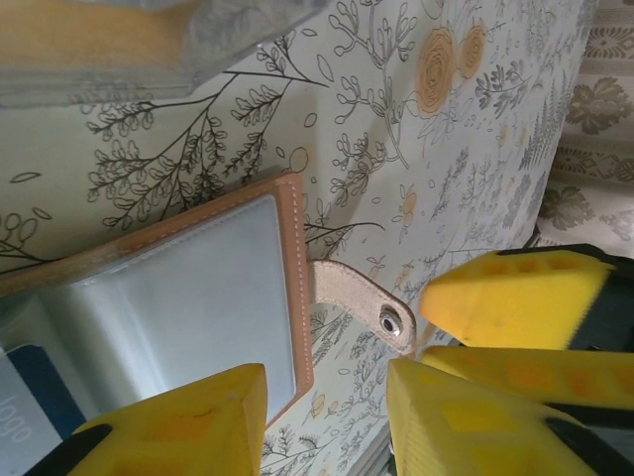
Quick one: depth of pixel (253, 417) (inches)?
I'd estimate 3 in.

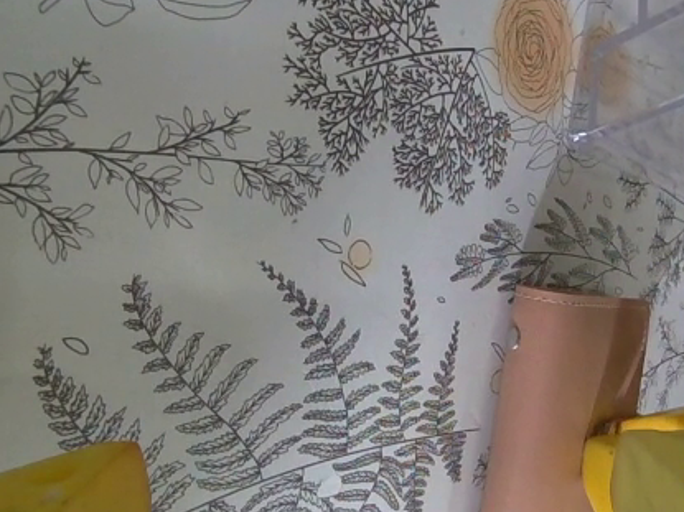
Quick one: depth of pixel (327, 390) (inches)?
I'd estimate 6 in.

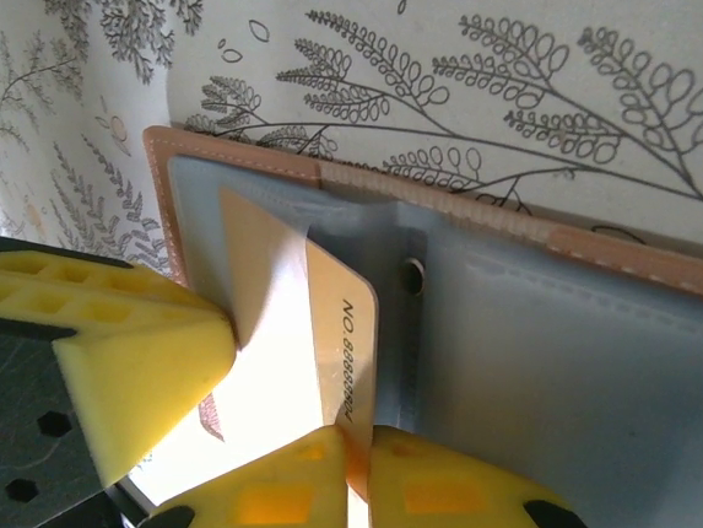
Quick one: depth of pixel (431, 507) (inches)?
I'd estimate 3 in.

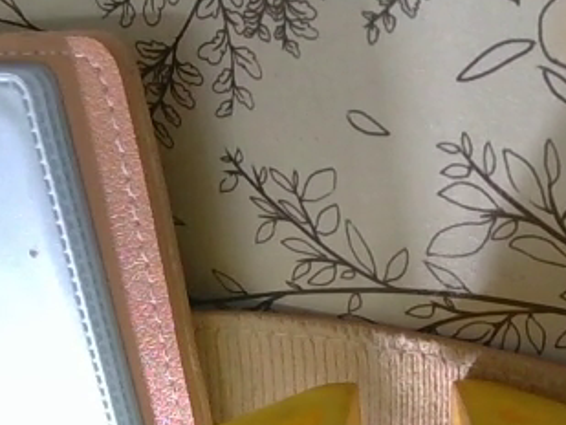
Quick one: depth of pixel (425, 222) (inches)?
I'd estimate 3 in.

